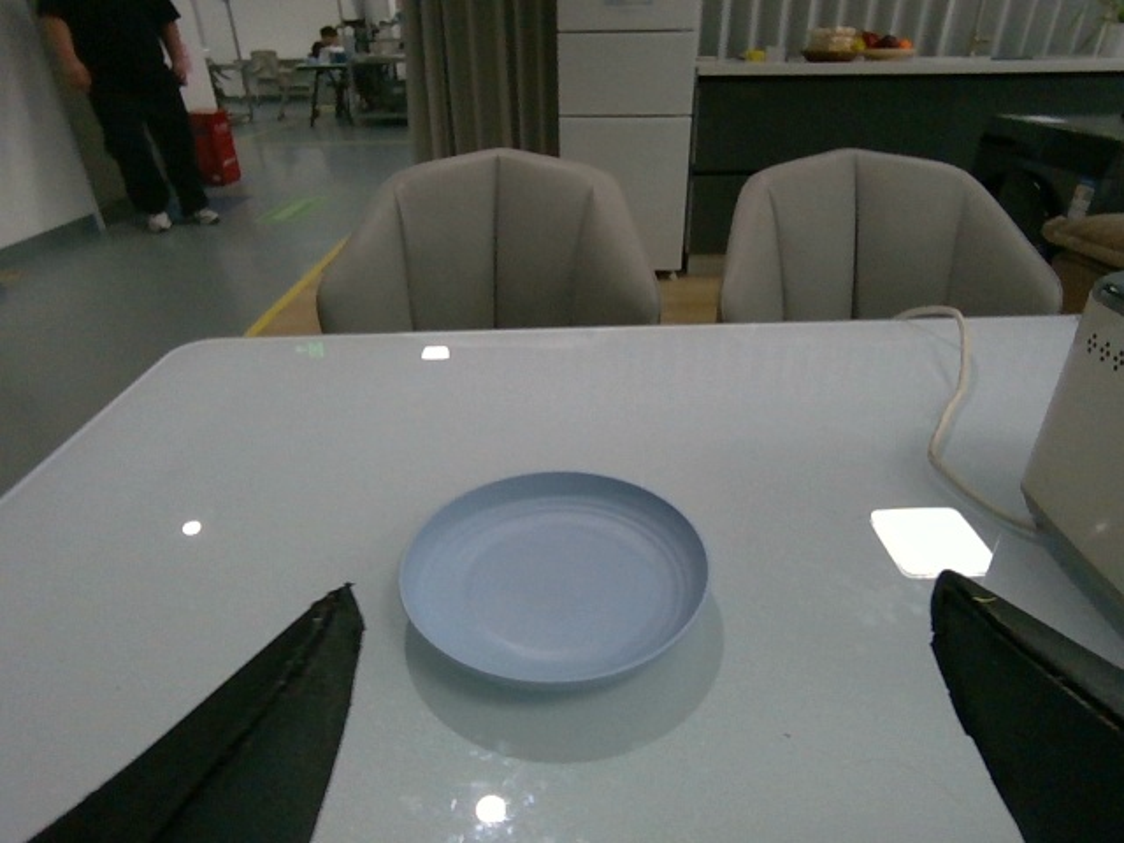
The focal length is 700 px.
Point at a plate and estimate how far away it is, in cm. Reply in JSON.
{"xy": [554, 573], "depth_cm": 47.2}
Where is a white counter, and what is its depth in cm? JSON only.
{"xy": [791, 441], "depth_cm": 62.2}
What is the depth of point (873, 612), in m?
0.440
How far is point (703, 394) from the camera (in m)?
0.711
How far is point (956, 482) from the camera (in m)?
0.558
